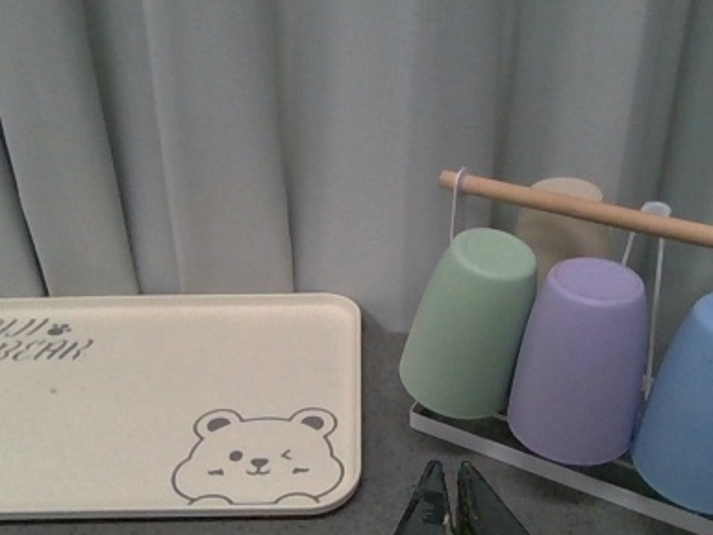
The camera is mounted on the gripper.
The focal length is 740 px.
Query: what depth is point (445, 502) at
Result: approximately 8.7 centimeters
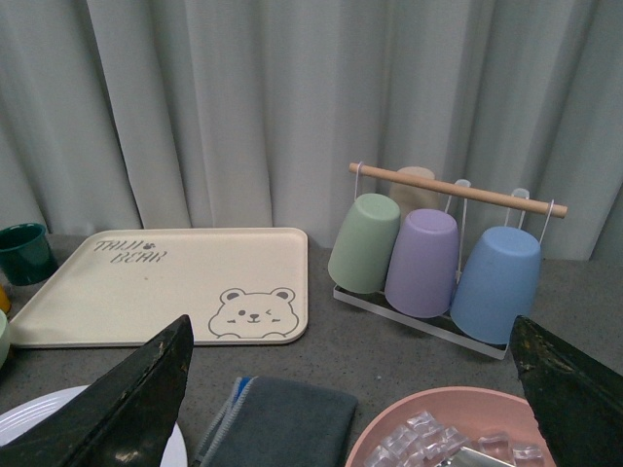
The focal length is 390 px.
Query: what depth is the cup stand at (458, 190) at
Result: approximately 46.4 centimeters
